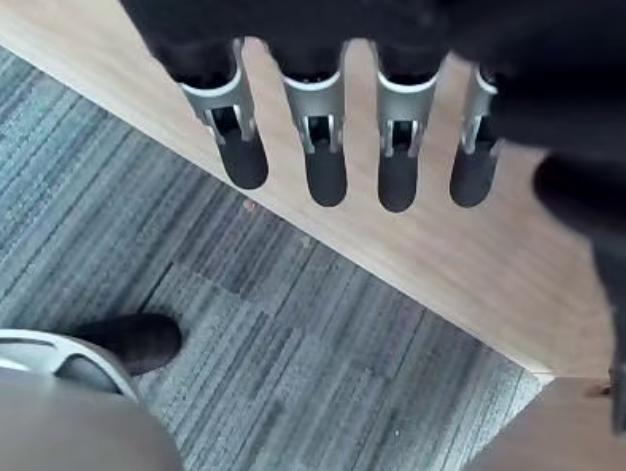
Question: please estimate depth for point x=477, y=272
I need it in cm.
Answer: ~62.9 centimetres

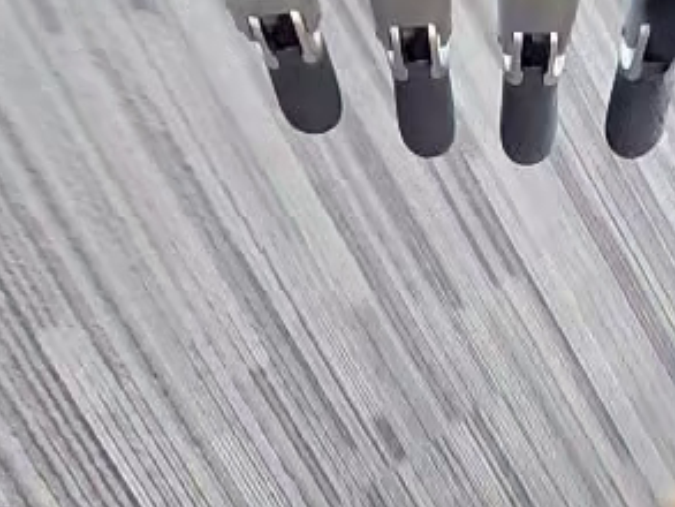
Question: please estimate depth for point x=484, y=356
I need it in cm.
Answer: ~69.8 centimetres

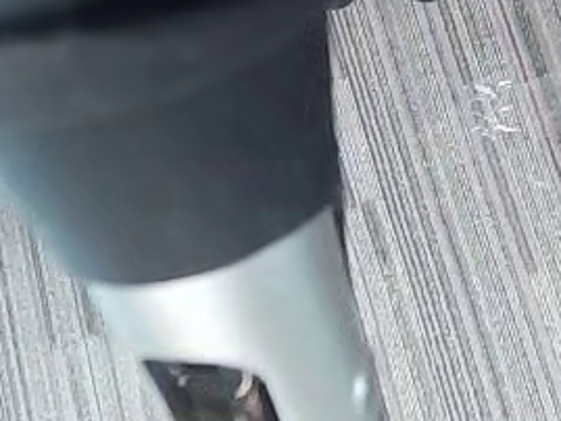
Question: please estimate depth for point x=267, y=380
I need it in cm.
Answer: ~5.3 centimetres

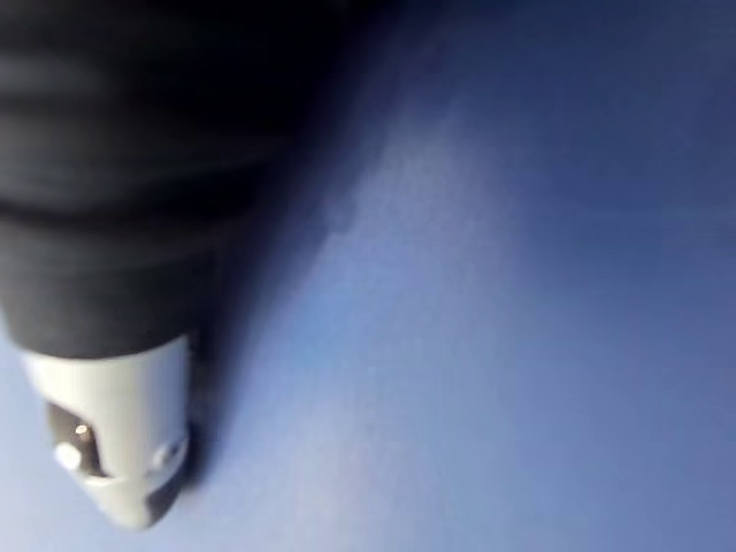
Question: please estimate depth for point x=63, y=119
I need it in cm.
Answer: ~8.6 centimetres

